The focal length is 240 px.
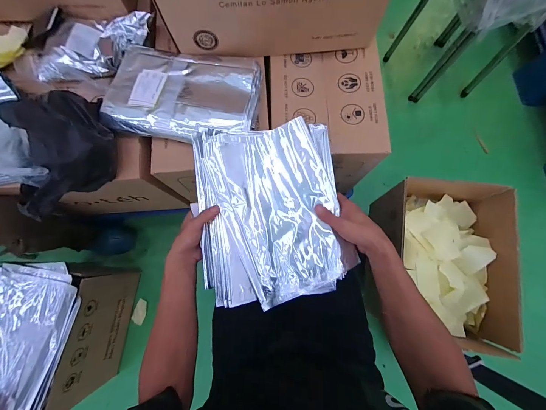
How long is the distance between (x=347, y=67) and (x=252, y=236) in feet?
1.54

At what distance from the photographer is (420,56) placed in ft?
3.82

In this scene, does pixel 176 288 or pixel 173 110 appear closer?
pixel 176 288

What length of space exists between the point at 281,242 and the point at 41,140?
0.44m

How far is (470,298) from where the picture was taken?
595mm

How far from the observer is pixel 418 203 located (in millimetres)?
684

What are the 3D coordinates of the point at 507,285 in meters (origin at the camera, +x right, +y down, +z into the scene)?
(0.531, 0.183, 0.554)

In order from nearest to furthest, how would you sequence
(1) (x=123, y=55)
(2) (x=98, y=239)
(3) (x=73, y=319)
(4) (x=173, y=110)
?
(4) (x=173, y=110), (1) (x=123, y=55), (3) (x=73, y=319), (2) (x=98, y=239)

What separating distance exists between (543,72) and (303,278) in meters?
1.37

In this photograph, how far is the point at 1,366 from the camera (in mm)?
642

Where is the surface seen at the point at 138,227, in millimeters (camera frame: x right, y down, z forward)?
(-537, 91, 971)

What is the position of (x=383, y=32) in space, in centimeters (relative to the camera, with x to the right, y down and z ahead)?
(60.7, -94.5, 133.5)

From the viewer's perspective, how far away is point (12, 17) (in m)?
0.60

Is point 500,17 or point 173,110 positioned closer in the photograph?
point 173,110

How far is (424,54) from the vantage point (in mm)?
1174

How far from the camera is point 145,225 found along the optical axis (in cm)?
96.1

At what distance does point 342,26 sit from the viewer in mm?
518

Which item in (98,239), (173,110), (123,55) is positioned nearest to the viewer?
(173,110)

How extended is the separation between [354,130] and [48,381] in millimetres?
968

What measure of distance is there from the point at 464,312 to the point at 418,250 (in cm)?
17.8

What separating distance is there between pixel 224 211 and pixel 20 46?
2.270ft

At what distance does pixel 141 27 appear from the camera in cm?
55.7
